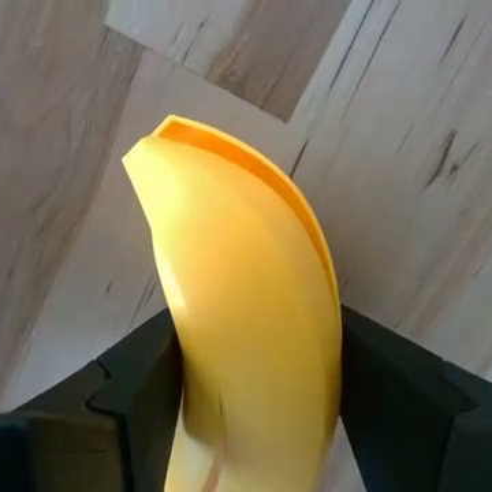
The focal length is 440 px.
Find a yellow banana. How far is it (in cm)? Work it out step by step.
Pixel: (248, 301)
Edges: (171, 313), (336, 292)
Size in the image = sqrt((336 - 171)^2 + (313 - 292)^2) = 166 px
Physical size ≈ 3.2 cm
Depth = focal length * physical size / size in the image = 440 * 3.2 / 166 = 8.5 cm
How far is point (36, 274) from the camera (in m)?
0.103
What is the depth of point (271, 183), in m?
0.087
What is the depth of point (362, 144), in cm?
10.1
